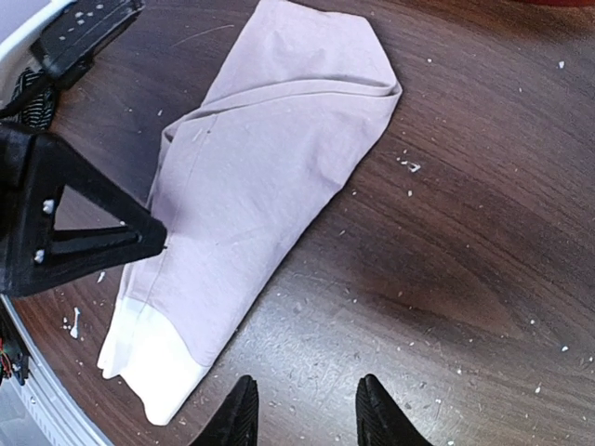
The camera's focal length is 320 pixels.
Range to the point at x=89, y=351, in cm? Roughly 21.1 centimetres from the viewpoint.
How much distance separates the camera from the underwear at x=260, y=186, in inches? Depth: 6.0 inches.
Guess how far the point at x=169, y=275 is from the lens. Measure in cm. 16.7 centimetres or so.
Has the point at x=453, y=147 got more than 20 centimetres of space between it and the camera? no
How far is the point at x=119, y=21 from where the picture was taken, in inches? That's 3.9 inches.
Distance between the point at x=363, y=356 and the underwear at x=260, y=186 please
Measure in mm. Looks like 98 millimetres.
